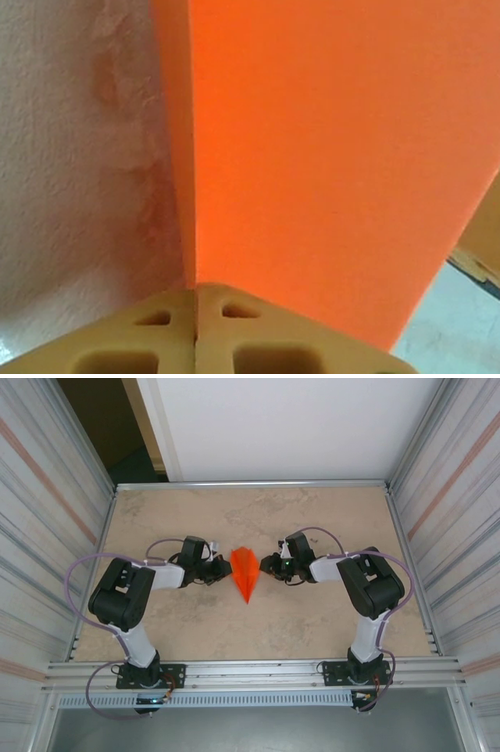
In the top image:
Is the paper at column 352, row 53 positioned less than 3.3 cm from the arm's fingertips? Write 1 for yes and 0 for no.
0
